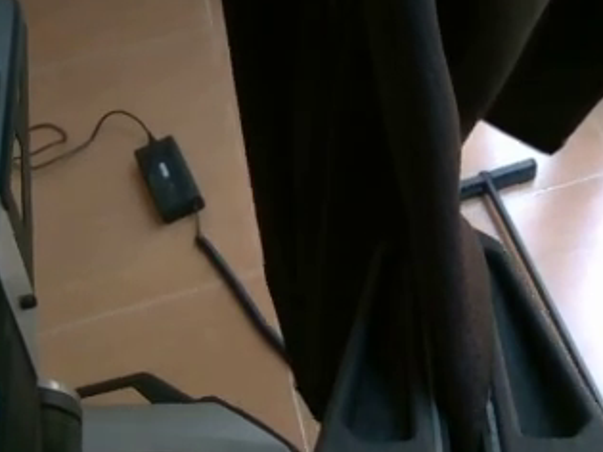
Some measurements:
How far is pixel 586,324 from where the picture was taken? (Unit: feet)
3.6 feet

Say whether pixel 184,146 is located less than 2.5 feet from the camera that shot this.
no

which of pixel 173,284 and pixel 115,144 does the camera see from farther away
pixel 115,144

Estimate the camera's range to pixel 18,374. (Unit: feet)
1.3 feet

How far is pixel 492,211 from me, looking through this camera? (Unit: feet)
4.1 feet

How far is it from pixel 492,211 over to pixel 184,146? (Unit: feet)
2.5 feet

